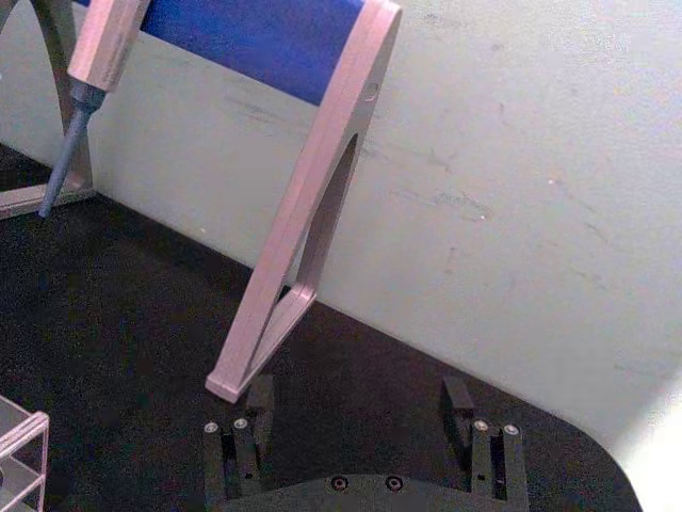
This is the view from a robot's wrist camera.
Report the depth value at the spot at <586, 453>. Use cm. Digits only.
38.6
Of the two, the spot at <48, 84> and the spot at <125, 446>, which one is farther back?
spot at <48, 84>
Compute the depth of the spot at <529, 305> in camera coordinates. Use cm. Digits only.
39.7
